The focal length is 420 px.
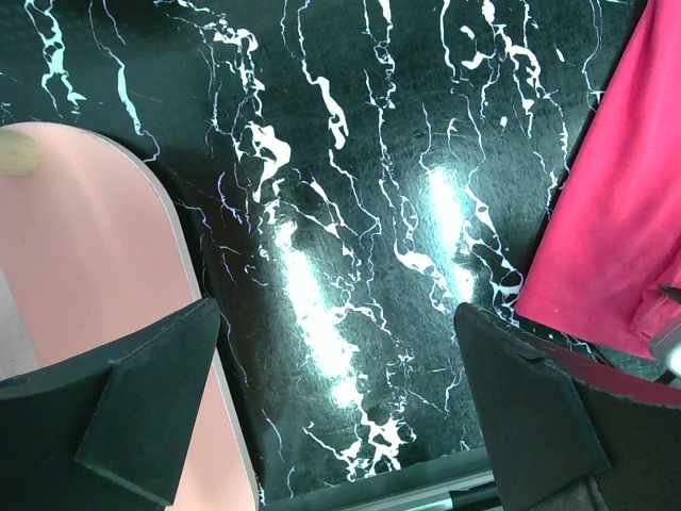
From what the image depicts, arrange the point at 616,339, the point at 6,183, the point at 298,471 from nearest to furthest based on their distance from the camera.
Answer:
the point at 6,183, the point at 616,339, the point at 298,471

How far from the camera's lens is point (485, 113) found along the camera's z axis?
0.304 metres

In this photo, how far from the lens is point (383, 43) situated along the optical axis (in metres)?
0.295

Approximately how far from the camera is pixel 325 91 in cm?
30.2

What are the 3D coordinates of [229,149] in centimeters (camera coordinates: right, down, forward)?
(-8.4, -8.2, 31.0)

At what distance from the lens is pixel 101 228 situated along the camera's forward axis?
0.953ft

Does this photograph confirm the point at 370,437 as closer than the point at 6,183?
No

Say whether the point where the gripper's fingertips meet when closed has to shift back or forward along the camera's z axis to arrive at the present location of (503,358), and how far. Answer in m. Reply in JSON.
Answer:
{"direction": "back", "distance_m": 0.039}

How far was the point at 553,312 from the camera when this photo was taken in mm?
319

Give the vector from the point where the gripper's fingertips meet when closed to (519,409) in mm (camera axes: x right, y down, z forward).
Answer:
(45, 17, -49)

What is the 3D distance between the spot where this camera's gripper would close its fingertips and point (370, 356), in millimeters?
202

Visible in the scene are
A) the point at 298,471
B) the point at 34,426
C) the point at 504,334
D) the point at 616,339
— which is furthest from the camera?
the point at 298,471

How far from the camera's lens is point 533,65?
0.297 m

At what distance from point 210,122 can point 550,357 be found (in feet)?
0.934

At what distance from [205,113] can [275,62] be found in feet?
0.206

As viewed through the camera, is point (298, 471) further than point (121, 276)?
Yes

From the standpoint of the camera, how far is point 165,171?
1.026 feet

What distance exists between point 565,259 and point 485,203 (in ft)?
0.245

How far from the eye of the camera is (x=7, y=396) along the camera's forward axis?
0.203 ft

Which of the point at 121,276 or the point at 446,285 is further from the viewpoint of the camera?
the point at 446,285

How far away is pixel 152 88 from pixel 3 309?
0.643ft

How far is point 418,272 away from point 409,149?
0.309 feet

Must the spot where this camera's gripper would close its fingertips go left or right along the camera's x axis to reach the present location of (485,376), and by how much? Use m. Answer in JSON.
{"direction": "right", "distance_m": 0.045}

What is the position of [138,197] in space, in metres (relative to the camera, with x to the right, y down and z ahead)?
(-0.141, -0.043, 0.287)

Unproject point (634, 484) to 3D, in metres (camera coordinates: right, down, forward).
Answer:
(0.045, 0.035, 0.064)

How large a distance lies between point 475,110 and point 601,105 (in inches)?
3.58

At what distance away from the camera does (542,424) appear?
0.089 meters
